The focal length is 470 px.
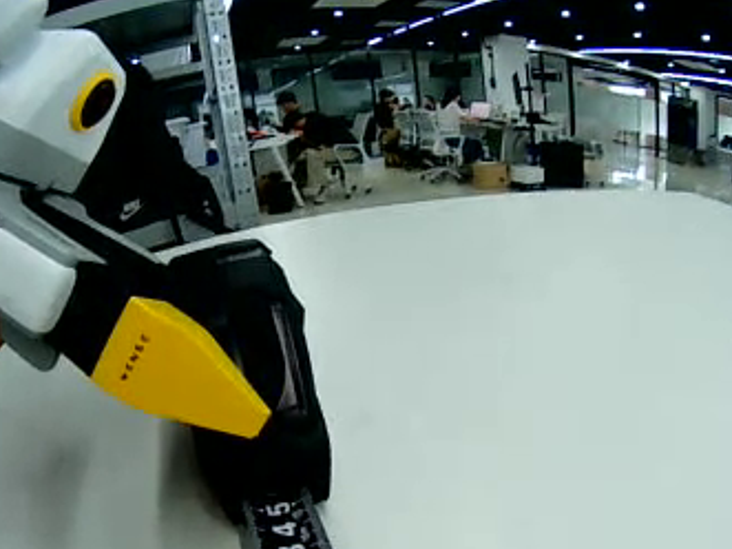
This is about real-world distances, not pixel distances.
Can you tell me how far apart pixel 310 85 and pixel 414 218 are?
5.97m

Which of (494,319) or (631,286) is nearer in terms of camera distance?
(494,319)

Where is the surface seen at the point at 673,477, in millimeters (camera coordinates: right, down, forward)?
(132, 73, 152)

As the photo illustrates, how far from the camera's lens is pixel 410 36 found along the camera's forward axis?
6.04m

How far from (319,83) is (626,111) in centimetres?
397.6

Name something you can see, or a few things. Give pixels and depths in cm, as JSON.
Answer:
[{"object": "case", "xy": [268, 364], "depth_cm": 14.0}]

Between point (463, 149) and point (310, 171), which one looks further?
point (463, 149)

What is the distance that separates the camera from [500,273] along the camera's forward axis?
14.75 inches

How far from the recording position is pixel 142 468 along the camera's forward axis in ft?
0.58

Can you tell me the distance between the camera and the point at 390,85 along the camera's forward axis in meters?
6.03

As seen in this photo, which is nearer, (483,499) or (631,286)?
(483,499)

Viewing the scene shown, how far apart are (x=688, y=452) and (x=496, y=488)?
98 mm

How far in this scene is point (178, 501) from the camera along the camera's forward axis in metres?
0.16

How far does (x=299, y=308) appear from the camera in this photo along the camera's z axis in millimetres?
157

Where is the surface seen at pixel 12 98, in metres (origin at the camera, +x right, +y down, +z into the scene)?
(-0.112, -0.068, 0.118)

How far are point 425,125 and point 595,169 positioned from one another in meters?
1.94

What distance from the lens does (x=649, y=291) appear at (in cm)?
33.5

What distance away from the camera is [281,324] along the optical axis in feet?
0.47
